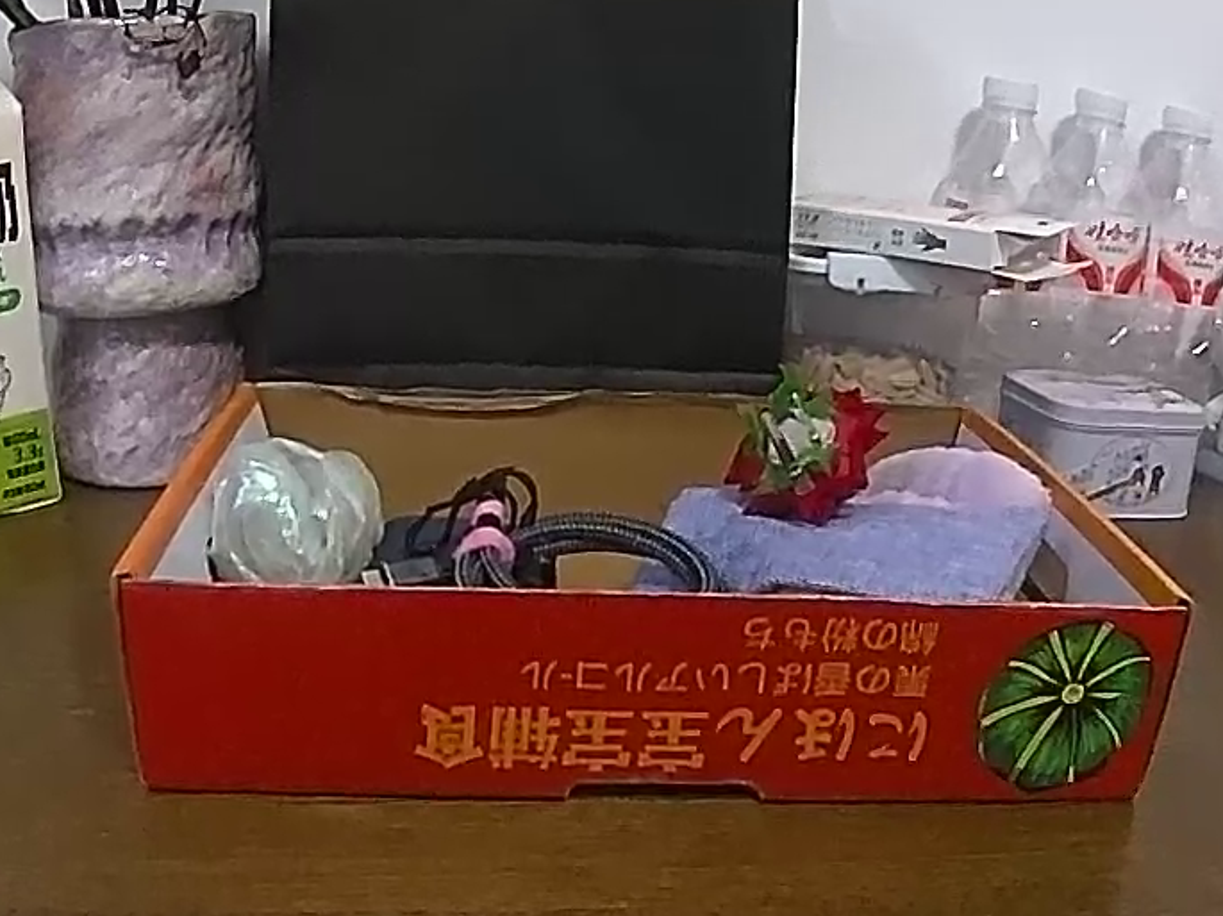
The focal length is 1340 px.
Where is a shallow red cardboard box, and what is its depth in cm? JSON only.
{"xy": [648, 709], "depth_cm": 38.7}
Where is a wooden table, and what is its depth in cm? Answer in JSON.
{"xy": [461, 897], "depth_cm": 36.2}
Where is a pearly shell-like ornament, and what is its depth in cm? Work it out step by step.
Location: (291, 513)
Edge pixels: (211, 505), (383, 523)
Span in the image = sqrt((383 - 211)^2 + (523 - 505)^2) = 173 px
Physical span ≈ 6.1 cm
Depth = focal length * physical span / span in the image = 1340 * 6.1 / 173 = 47.2 cm
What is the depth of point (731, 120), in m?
0.589
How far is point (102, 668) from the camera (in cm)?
48.4
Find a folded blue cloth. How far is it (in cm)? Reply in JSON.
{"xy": [836, 540], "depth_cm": 43.1}
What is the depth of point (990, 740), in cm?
38.8
